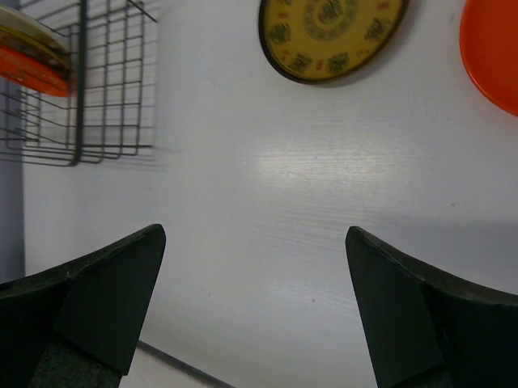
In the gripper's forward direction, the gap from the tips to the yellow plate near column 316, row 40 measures 24 centimetres.
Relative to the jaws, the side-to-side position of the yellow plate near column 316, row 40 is 5 centimetres to the right.
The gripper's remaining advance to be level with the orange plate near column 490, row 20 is 17 centimetres.
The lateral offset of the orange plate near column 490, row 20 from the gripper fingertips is 17 centimetres to the right.
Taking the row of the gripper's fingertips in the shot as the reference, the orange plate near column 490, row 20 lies above it.
